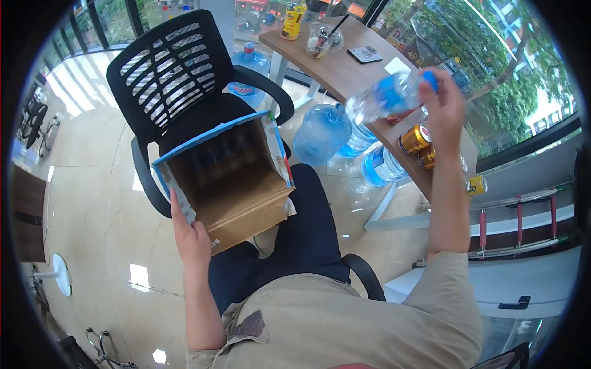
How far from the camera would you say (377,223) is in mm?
1216

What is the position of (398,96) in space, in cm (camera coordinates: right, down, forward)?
(14.2, -12.9, 22.1)

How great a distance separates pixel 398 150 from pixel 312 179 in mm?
309

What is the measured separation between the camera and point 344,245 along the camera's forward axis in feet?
3.93

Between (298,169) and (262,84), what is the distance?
0.36 m

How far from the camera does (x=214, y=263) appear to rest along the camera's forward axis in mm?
497

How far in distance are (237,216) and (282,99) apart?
478 mm

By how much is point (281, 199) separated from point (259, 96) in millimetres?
923

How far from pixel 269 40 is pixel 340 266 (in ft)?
2.44

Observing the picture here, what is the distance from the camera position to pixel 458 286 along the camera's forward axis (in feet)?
0.65

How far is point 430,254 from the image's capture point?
32.5cm

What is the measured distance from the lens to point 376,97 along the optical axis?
25.0 centimetres

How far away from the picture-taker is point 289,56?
0.48 metres

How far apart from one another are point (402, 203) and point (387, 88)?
1.54 metres

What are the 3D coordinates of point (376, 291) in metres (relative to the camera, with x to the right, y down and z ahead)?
(0.237, 0.322, 0.482)

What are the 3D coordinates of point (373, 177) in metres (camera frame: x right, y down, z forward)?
(0.510, -0.065, 1.234)

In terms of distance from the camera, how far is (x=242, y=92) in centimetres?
101.1

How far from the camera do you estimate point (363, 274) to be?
0.49 meters
